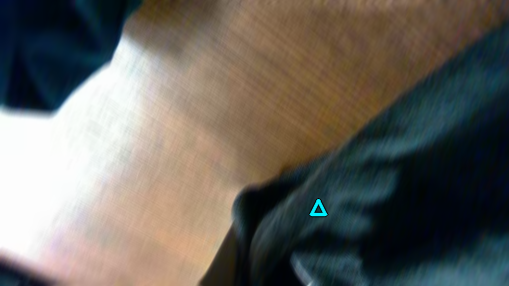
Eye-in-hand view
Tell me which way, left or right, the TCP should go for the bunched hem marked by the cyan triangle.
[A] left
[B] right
[B]
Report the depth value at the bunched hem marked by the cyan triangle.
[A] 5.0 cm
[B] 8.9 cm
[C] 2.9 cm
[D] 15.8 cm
[B]
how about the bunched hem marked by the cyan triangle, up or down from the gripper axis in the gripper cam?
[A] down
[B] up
[B]
